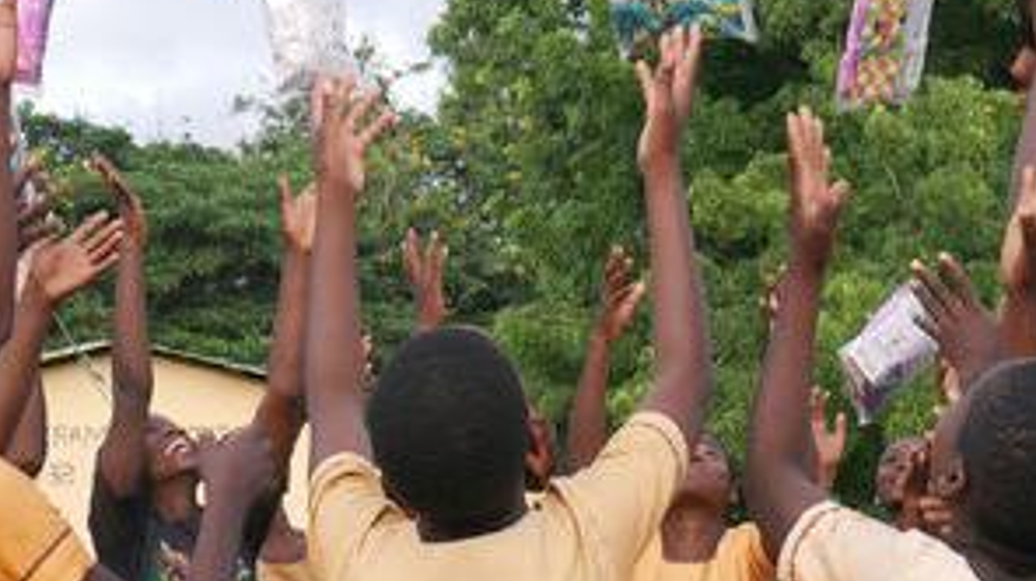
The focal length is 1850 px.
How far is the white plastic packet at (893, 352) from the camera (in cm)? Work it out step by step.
Edges: (927, 308), (845, 392)
True span ≈ 26.8 cm
Apparent span = √((927 - 845)² + (392 - 308)²) = 117 px
Distance from the camera = focal length · true span / apparent span = 1850 · 26.8 / 117 = 423.8 cm
